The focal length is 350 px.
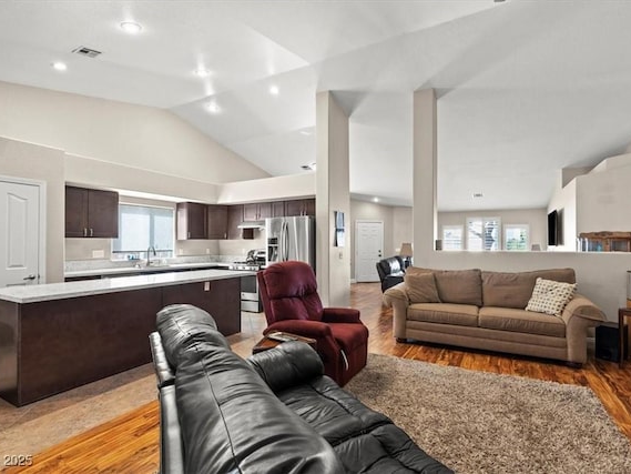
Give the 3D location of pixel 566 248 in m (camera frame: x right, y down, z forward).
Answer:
(5.26, 0.23, 7.17)

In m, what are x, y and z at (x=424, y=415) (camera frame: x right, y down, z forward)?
(0.78, 1.28, 2.47)

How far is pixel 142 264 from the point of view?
6209 mm

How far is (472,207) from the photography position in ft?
34.9

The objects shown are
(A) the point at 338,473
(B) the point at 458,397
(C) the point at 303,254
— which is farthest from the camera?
(C) the point at 303,254

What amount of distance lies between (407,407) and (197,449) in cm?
225

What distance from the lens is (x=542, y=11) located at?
3.34m

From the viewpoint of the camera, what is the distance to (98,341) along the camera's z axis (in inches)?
127

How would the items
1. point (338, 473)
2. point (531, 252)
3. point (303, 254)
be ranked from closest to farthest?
1. point (338, 473)
2. point (531, 252)
3. point (303, 254)

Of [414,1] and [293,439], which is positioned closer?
[293,439]

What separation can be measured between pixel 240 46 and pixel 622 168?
6.29m

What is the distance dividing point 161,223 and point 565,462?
689 centimetres

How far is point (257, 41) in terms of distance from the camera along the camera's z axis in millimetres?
3900

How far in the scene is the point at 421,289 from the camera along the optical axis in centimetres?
438

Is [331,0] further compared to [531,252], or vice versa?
[531,252]

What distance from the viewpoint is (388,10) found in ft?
11.0

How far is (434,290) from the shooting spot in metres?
4.38

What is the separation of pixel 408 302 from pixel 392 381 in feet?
4.58

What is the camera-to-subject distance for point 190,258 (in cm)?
729

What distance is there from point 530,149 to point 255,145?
17.7 ft

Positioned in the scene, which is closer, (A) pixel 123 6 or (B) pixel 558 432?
(B) pixel 558 432

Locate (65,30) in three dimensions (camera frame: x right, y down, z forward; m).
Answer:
(-2.47, -2.04, 3.52)

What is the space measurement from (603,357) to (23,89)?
781 centimetres
